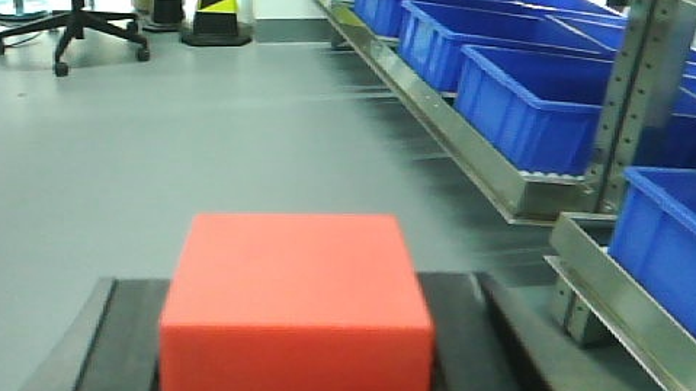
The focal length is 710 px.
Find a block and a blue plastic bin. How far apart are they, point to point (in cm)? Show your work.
Block: pixel (295, 329), depth ≈ 8.3 cm
Blue plastic bin: pixel (680, 239), depth ≈ 108.8 cm
Difference in the image plane ≈ 61.2 cm
Depth difference = 108.8 - 8.3 = 100.5 cm
Total distance = √(difference in the image plane² + depth difference²) = √(61.2² + 100.5²) = 117.7 cm
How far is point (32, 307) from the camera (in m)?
1.608
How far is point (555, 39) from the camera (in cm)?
211.6
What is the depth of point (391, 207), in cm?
205.4
